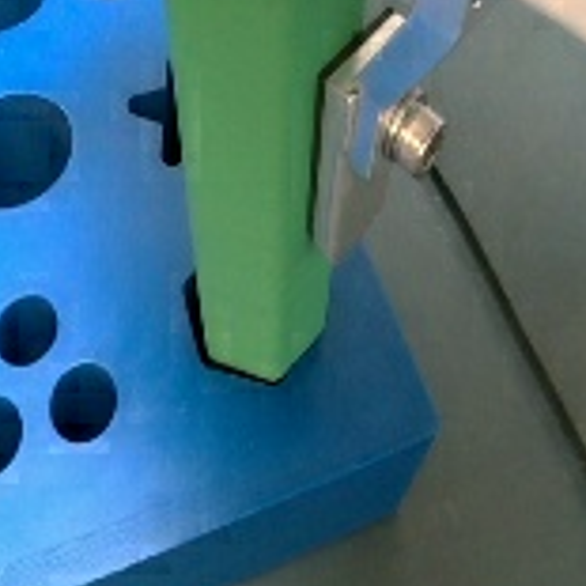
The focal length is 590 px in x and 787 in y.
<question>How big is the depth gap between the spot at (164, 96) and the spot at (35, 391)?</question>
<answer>approx. 59 mm</answer>
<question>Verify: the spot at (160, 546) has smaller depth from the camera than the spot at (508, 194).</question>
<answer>yes</answer>
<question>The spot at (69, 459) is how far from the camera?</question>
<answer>approx. 155 mm</answer>
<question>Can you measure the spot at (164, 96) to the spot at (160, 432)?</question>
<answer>approx. 105 mm</answer>
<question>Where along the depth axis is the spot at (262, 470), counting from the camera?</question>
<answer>approx. 161 mm</answer>
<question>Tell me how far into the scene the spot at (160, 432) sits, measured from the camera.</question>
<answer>approx. 162 mm</answer>
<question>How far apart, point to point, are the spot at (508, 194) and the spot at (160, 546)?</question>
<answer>approx. 180 mm</answer>
